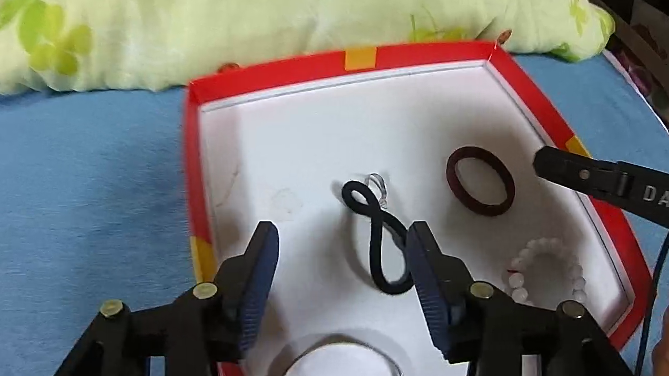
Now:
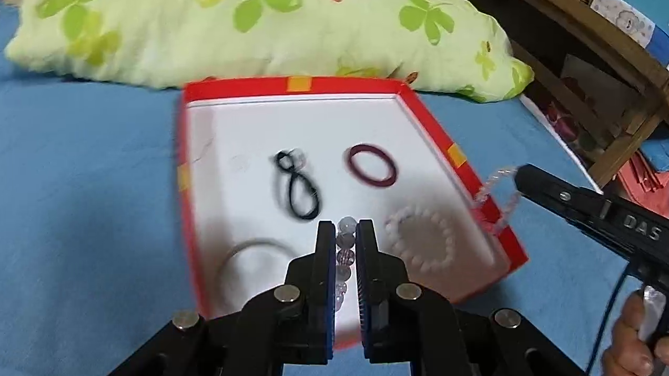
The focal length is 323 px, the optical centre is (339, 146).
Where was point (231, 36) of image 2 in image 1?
[250, 0]
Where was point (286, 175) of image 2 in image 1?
[362, 220]
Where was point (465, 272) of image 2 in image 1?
hidden
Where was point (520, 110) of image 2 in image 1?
[609, 69]
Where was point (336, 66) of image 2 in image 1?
[409, 28]
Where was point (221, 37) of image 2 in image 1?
[235, 4]
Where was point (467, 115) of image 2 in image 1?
[564, 82]
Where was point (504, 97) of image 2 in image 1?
[593, 54]
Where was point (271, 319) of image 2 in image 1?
on the gripper
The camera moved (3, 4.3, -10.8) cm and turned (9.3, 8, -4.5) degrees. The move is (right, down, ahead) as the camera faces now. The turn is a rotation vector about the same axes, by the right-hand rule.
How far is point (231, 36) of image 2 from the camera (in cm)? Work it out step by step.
Same point in image 1: (250, 0)
Lens distortion: too large to triangulate
Depth by eye ≈ 31.9 cm
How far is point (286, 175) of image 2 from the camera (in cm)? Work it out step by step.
Same point in image 1: (362, 220)
Lens distortion: small
Corrected for the turn = (362, 220) rotated by (-9.3, -8, 4.5) degrees = (308, 278)
Parallax in y = 278 − 175 = 103 px
Pixels from centre = 278 − 146 = 132 px
Depth = (focal length × move down − pixels from centre × move ahead) / parallax = (323 × 4.3 − 132 × (-10.8)) / 103 = (1388.9 − (-1425.6)) / 103 = 2814.5 / 103 = 27.3 cm
